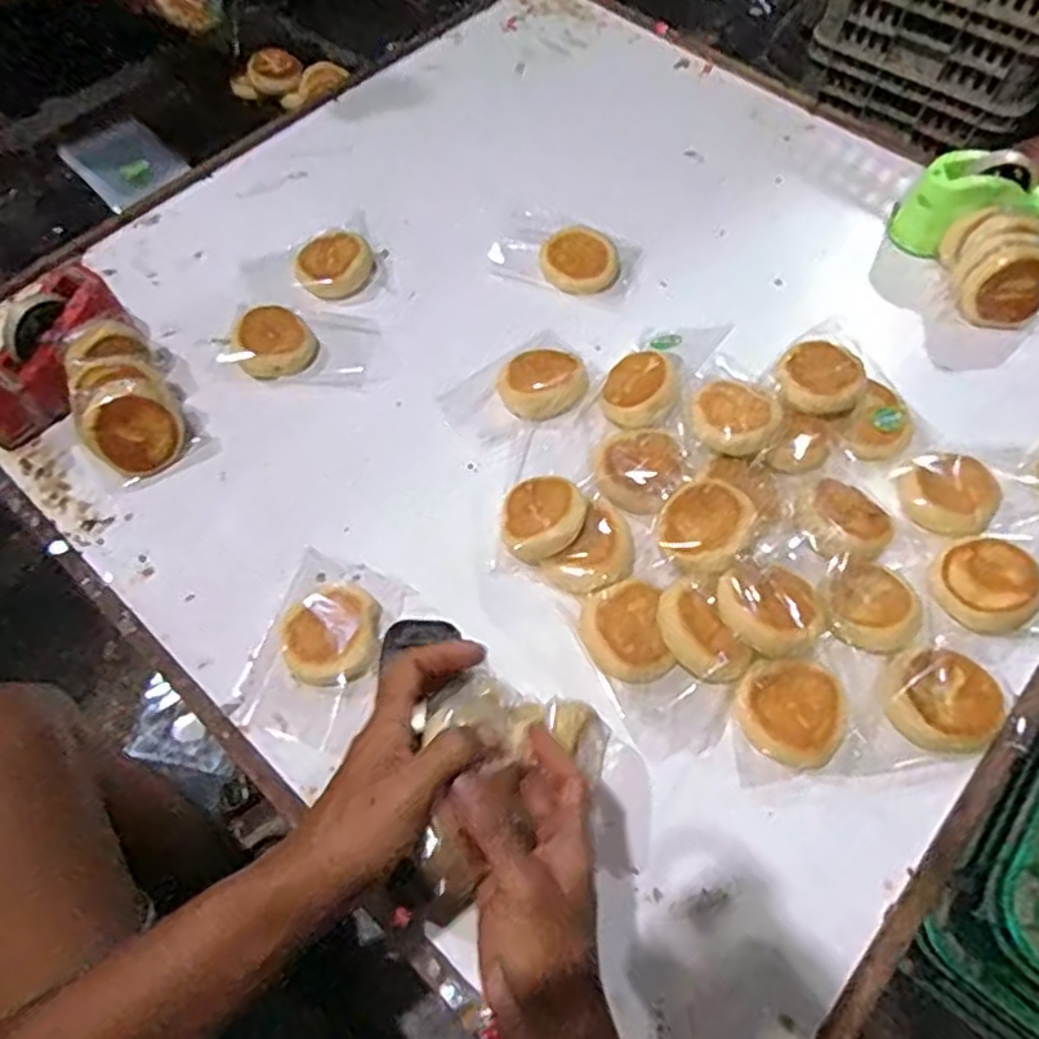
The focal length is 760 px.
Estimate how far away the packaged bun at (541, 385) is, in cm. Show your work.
Edges: (495, 385), (588, 385)
Physical size ≈ 10.9 cm
Size in the image = 588 − 495 = 93 px
Distance = focal length × physical size ÷ size in the image = 760 × 10.9 ÷ 93 = 89.1 cm
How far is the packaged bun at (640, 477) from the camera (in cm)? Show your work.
Edges: (593, 468), (686, 468)
Physical size ≈ 10.2 cm
Size in the image = 686 − 593 = 93 px
Distance = focal length × physical size ÷ size in the image = 760 × 10.2 ÷ 93 = 83.4 cm
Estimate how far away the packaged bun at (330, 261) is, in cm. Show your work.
Edges: (293, 265), (376, 265)
Physical size ≈ 10.8 cm
Size in the image = 376 − 293 = 83 px
Distance = focal length × physical size ÷ size in the image = 760 × 10.8 ÷ 83 = 98.9 cm
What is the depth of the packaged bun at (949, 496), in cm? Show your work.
Edges: (897, 496), (1002, 496)
Physical size ≈ 11.2 cm
Size in the image = 1002 − 897 = 105 px
Distance = focal length × physical size ÷ size in the image = 760 × 11.2 ÷ 105 = 81.1 cm
